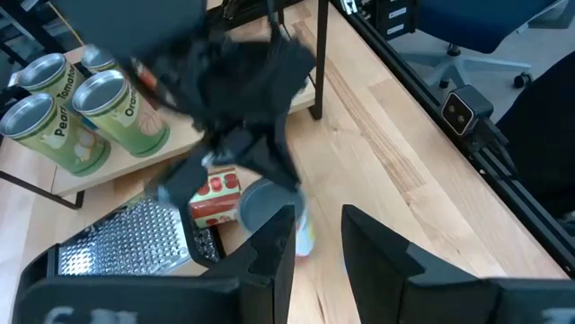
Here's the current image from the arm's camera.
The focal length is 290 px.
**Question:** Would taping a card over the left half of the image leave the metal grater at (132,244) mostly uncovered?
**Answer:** No

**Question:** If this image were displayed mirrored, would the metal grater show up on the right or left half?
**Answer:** Right

